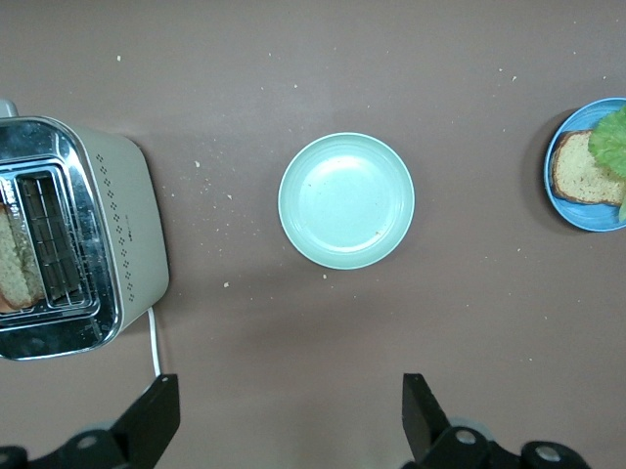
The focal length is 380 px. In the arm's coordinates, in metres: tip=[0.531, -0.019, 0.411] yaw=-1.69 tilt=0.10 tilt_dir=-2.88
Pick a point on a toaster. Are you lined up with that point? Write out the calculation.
Toaster: at (76, 192)
Going straight down, the gripper lands at: (299, 232)
Gap right in the image ≈ -0.218 m
Gap up in the image ≈ 0.074 m
Image right, in the arm's axes = (cos(yaw), sin(yaw)) = (cos(-1.69), sin(-1.69)) = (-0.119, -0.993)
Image up, in the arm's axes = (-sin(yaw), cos(yaw)) = (0.993, -0.119)
Move = gap right × image right + gap up × image up = -0.218 × (-0.119, -0.993) + 0.074 × (0.993, -0.119) = (0.099, 0.208) m
New position = tip + move = (0.531, -0.019) + (0.099, 0.208) = (0.630, 0.189) m
Distance to move = √(0.099² + 0.208²) = 0.230 m
Lined up (within 0.02 m)? 0.230 ≥ 0.02, so no
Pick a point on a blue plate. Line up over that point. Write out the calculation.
Blue plate: at (346, 194)
Going straight down, the gripper lands at: (299, 232)
Gap right in the image ≈ 0.073 m
Gap up in the image ≈ 0.053 m
Image right, in the arm's axes = (cos(yaw), sin(yaw)) = (cos(-1.69), sin(-1.69)) = (-0.119, -0.993)
Image up, in the arm's axes = (-sin(yaw), cos(yaw)) = (0.993, -0.119)
Move = gap right × image right + gap up × image up = 0.073 × (-0.119, -0.993) + 0.053 × (0.993, -0.119) = (0.044, -0.079) m
New position = tip + move = (0.531, -0.019) + (0.044, -0.079) = (0.575, -0.098) m
Distance to move = √(0.044² + (-0.079)²) = 0.090 m
Lined up before moving (within 0.02 m)? 0.090 ≥ 0.02, so no
